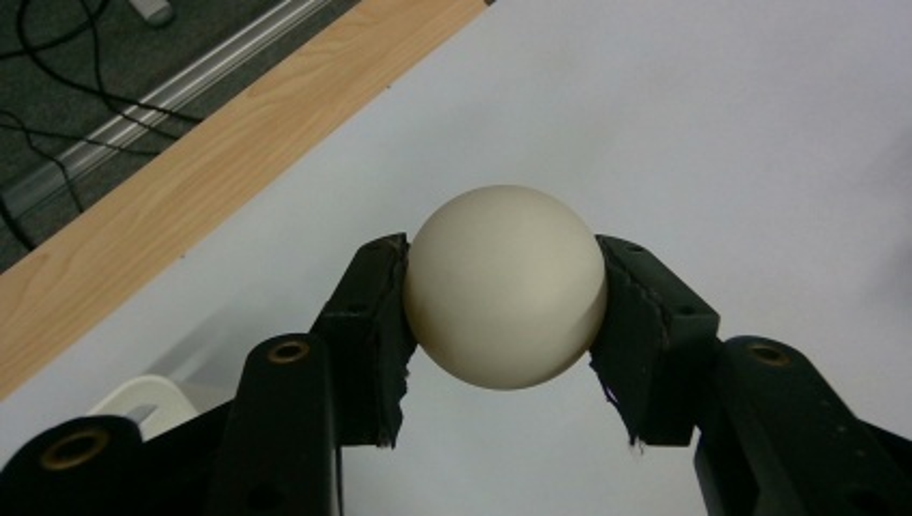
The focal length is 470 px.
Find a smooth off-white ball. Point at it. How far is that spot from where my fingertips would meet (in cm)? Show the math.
Where the fingertips would meet: pixel (495, 289), depth ≈ 11.4 cm
Smooth off-white ball: pixel (504, 295), depth ≈ 8.3 cm
Ahead = object depth − fingertip depth = 8.3 − 11.4 = -3.1 cm
Right of the fingertips ≈ -0.1 cm
Down from the fingertips ≈ -0.1 cm
Total distance = √(ahead² + right² + down²) = √((-3.1)² + (-0.1)² + (-0.1)²) = 3.1 cm
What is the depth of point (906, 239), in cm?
32.7
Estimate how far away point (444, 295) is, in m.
0.086
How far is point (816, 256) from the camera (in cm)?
32.5
